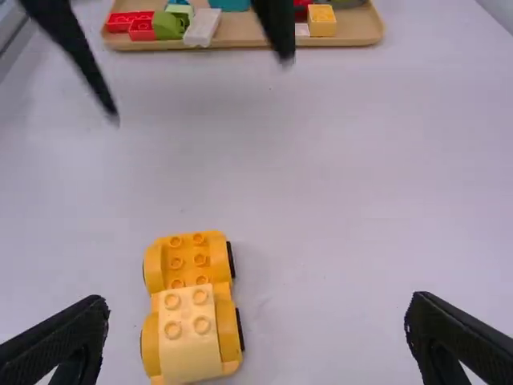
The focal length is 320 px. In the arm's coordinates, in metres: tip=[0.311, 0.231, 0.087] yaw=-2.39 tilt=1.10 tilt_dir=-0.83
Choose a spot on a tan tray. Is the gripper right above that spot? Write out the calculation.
Tan tray: pixel (361, 33)
Spot straight below the gripper: (257, 373)
Error right in the image ≈ 0.143 m
Error up in the image ≈ 0.404 m
Image right, in the arm's axes = (cos(yaw), sin(yaw)) = (cos(-2.39), sin(-2.39)) = (-0.731, -0.683)
Image up, in the arm's axes = (-sin(yaw), cos(yaw)) = (0.683, -0.731)
Move = error right · image right + error up · image up = 0.143 · (-0.731, -0.683) + 0.404 · (0.683, -0.731) = (0.171, -0.393) m
New position = tip + move = (0.311, 0.231) + (0.171, -0.393) = (0.482, -0.162) m
Length of the move = √(0.171² + (-0.393)²) = 0.429 m
Lined up (within 0.02 m)? 0.429 ≥ 0.02, so no
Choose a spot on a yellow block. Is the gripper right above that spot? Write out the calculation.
Yellow block: pixel (322, 21)
Spot straight below the gripper: (257, 373)
Error right in the image ≈ 0.085 m
Error up in the image ≈ 0.390 m
Image right, in the arm's axes = (cos(yaw), sin(yaw)) = (cos(-2.39), sin(-2.39)) = (-0.731, -0.683)
Image up, in the arm's axes = (-sin(yaw), cos(yaw)) = (0.683, -0.731)
Move = error right · image right + error up · image up = 0.085 · (-0.731, -0.683) + 0.390 · (0.683, -0.731) = (0.204, -0.343) m
New position = tip + move = (0.311, 0.231) + (0.204, -0.343) = (0.515, -0.112) m
Length of the move = √(0.204² + (-0.343)²) = 0.399 m
Lined up (within 0.02 m)? 0.399 ≥ 0.02, so no
